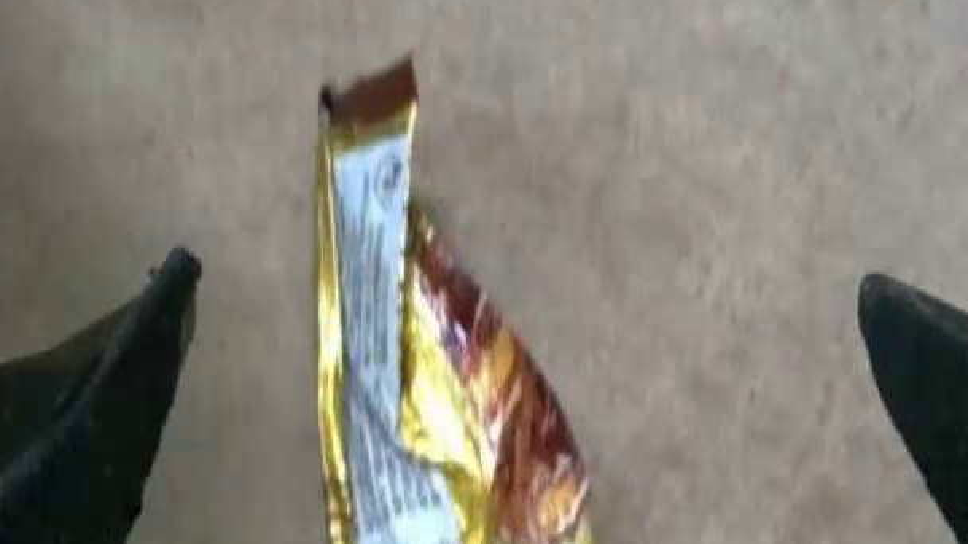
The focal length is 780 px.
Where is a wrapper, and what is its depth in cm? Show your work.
Pixel: (454, 487)
Edges: (322, 455), (567, 426)
Size in pixels = √((567 - 322)² + (455 - 426)²) = 247 px
Actual size ≈ 7.1 cm
Distance from the camera = focal length × actual size / size in pixels = 780 × 7.1 / 247 = 22.4 cm
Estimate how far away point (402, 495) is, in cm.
22.0
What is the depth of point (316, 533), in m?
0.221
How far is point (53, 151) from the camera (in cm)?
26.8
